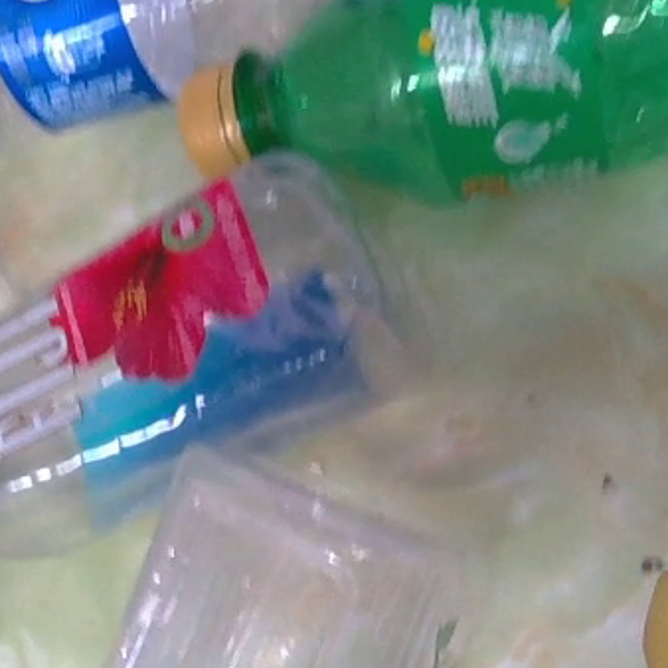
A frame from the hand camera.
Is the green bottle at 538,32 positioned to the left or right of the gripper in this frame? Right.
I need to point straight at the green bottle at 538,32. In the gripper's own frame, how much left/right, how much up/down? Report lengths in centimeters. Right by 5.0cm, then up by 6.1cm.
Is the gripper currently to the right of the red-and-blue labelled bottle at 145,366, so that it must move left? Yep.
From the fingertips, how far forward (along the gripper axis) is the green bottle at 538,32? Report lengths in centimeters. 7.5cm.
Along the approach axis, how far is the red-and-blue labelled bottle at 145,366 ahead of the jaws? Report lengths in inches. 3.0in.
